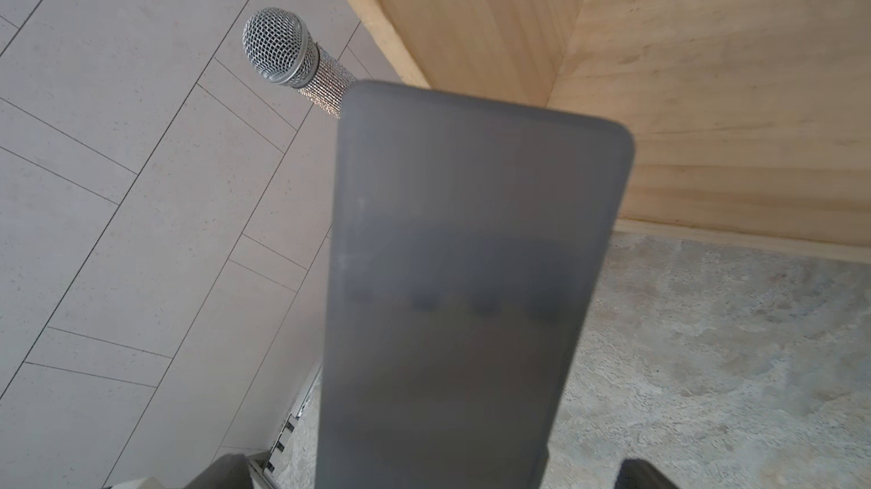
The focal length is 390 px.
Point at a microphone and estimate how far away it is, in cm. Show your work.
Pixel: (284, 53)
Edges: (277, 83), (318, 45)
Size in pixels = √((318 − 277)² + (83 − 45)²) = 56 px
Real size ≈ 4.2 cm
Distance = focal length × real size / size in pixels = 390 × 4.2 / 56 = 29.2 cm
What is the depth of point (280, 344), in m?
0.613
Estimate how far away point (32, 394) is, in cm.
41.3
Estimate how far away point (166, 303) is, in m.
0.487
